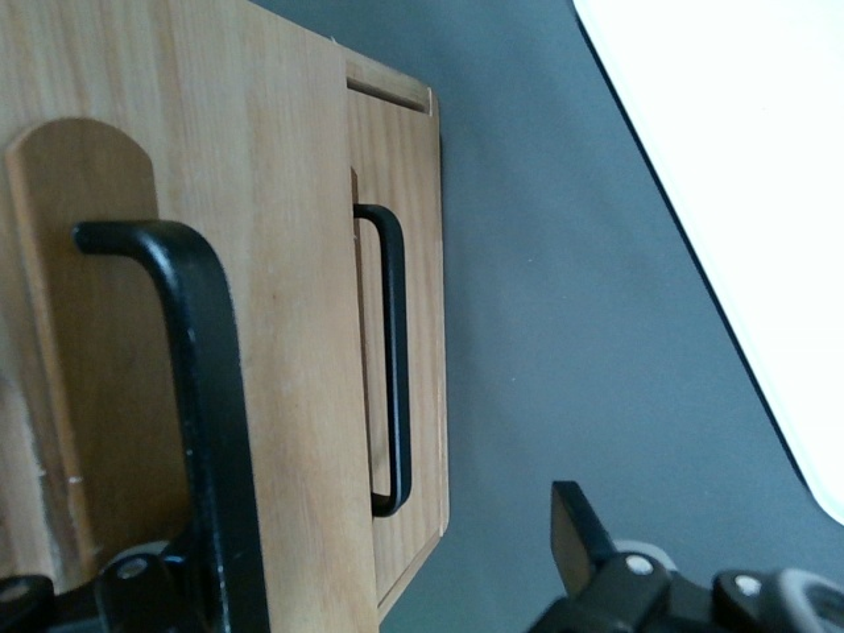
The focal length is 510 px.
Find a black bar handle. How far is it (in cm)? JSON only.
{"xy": [182, 267], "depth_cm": 10.6}
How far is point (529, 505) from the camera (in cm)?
39.2
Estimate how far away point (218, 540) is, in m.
0.107
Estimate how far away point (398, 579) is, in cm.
34.9
